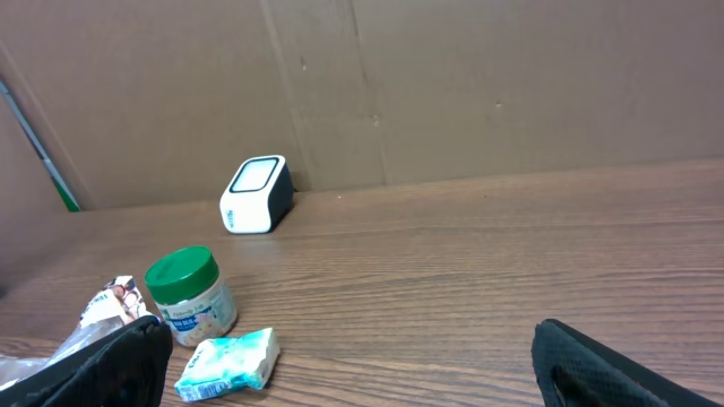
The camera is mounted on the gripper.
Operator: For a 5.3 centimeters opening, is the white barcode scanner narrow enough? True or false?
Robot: false
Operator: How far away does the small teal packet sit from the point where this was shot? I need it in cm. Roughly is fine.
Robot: 31 centimeters
